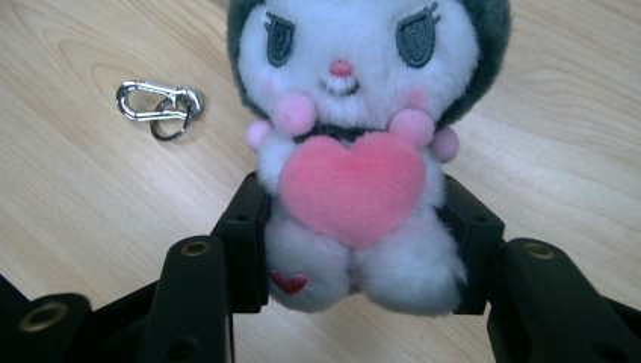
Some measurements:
The distance from the camera to the plush toy is 7.4cm.
In reality, the shiny metal clasp is 3.1cm wide.
The overall length of the shiny metal clasp works out to 4.5cm.
The segment joining the shiny metal clasp at <180, 105> and the plush toy at <362, 71> has a length of 15.5cm.
From where the picture was taken, the shiny metal clasp is about 19.7cm away.
